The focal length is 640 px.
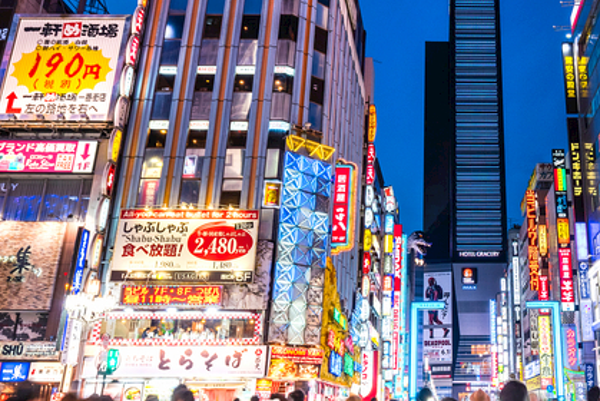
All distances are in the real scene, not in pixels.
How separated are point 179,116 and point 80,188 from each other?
659 cm

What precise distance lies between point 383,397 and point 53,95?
39.2 meters

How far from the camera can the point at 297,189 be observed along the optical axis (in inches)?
1508

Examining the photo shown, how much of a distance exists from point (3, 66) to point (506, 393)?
4086 centimetres

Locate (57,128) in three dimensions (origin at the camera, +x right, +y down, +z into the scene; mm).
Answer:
(-13136, -4308, 41346)

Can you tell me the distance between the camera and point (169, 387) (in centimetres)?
3538

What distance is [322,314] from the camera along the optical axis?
37.6 metres

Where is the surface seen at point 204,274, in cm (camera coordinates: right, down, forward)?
(-464, 383, 3719)

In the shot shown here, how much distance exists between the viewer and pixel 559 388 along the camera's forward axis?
5207 centimetres

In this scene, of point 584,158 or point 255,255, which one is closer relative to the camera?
point 255,255

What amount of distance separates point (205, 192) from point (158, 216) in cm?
279

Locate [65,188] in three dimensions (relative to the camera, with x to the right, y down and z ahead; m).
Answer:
(-12.53, -0.86, 40.88)

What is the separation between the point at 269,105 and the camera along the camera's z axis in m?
40.3

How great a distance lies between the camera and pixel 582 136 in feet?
150

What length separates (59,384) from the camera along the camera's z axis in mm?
36818

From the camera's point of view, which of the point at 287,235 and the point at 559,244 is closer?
the point at 287,235

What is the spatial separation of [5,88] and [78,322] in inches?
547

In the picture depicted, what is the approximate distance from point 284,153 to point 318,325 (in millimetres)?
10112

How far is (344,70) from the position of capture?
167 feet

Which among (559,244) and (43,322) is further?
(559,244)

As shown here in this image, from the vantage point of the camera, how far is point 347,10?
53784 mm
